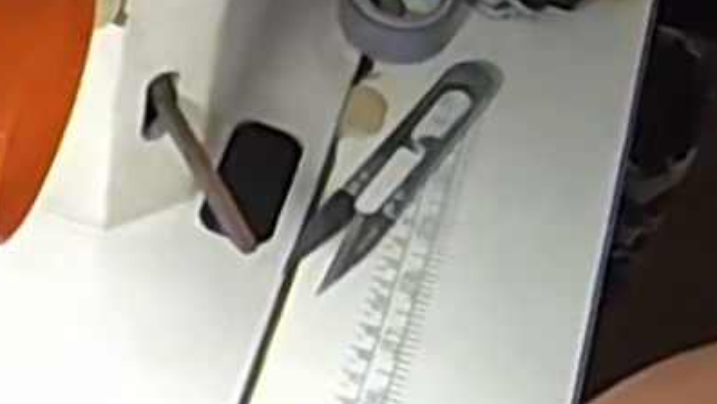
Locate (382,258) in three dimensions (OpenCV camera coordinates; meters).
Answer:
(0.009, 0.021, 0.531)

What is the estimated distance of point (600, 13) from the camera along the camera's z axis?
598 mm

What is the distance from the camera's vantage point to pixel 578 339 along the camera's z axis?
521mm

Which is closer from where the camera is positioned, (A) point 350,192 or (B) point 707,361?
(B) point 707,361

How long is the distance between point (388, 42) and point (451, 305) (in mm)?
116

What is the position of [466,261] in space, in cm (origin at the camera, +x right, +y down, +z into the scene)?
(4.0, 2.2, 53.4)

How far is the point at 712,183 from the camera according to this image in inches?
30.54

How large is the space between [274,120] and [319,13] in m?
0.06

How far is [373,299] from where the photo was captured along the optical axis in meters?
0.52

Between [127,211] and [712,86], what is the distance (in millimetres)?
365

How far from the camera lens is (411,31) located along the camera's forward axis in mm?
572

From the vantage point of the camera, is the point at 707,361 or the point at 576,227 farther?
the point at 576,227

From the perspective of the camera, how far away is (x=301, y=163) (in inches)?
21.77

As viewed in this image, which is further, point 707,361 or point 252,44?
point 252,44

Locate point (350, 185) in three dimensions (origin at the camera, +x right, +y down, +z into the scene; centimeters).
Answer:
(-0.3, -0.6, 54.9)

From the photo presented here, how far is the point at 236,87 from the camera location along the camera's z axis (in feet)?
1.84

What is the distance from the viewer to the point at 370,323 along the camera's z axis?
0.52 m

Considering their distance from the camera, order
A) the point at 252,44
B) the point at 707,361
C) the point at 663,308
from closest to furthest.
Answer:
1. the point at 707,361
2. the point at 252,44
3. the point at 663,308

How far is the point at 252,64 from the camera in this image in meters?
0.57

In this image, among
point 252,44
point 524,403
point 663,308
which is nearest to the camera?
point 524,403

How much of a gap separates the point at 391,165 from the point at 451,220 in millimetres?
32

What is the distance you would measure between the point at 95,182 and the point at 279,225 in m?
0.07

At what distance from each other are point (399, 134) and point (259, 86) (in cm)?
5.8
